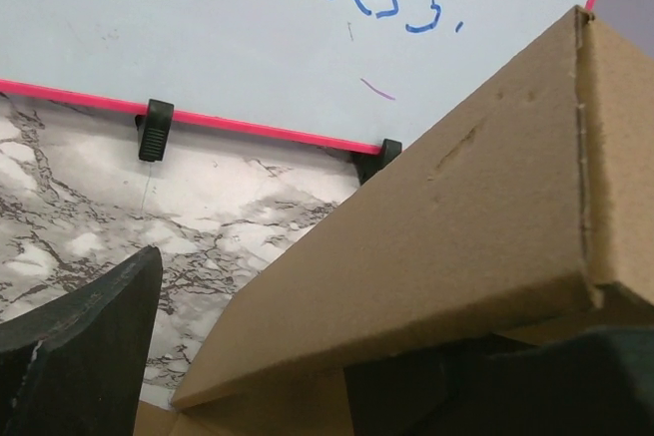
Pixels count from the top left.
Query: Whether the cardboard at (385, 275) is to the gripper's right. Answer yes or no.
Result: yes
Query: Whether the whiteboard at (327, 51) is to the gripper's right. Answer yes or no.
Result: yes
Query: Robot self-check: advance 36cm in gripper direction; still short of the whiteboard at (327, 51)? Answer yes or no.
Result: no
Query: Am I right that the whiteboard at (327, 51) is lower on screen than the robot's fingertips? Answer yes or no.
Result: no
